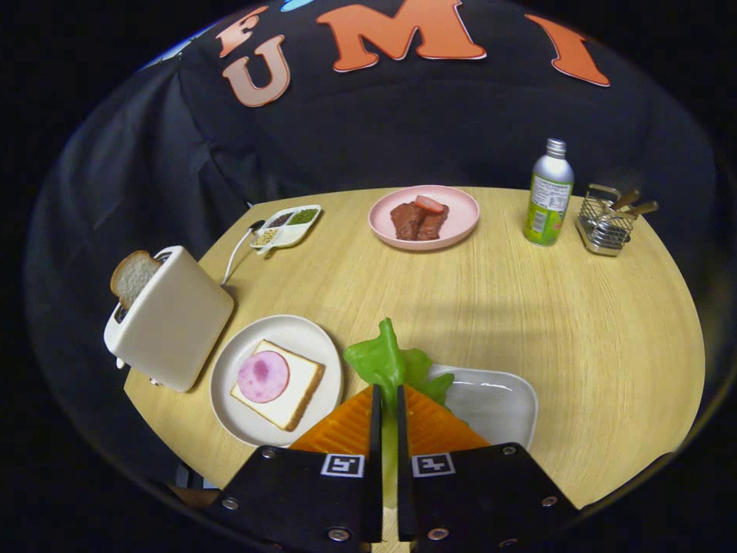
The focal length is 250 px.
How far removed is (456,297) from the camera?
1.008 ft

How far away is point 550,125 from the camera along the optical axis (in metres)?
0.335

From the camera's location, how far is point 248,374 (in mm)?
272

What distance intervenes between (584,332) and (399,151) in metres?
0.610

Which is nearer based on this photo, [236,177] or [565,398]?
[565,398]

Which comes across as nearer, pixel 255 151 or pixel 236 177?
pixel 255 151

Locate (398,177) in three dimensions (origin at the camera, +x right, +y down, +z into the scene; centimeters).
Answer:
(8.0, -32.1, 65.3)

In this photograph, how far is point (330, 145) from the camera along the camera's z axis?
65.2 cm

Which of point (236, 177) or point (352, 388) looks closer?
point (352, 388)

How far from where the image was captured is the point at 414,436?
0.269 feet

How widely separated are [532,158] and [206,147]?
1145 millimetres

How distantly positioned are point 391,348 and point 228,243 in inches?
25.56

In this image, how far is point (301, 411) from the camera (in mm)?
234

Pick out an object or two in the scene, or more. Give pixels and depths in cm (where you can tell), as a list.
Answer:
- white tray (498, 399): 19.7 cm
- round white plate (241, 369): 28.1 cm
- wire cutlery basket (606, 223)
- round wooden table (544, 322): 24.1 cm
- divided condiment dish (285, 226): 55.2 cm
- green-labelled bottle (549, 195): 25.0 cm

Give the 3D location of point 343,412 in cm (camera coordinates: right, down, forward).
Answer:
(-1.4, 7.5, 10.5)

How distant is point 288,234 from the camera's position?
0.520 m

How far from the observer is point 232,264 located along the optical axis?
0.540 m

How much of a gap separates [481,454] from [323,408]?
8.88 inches
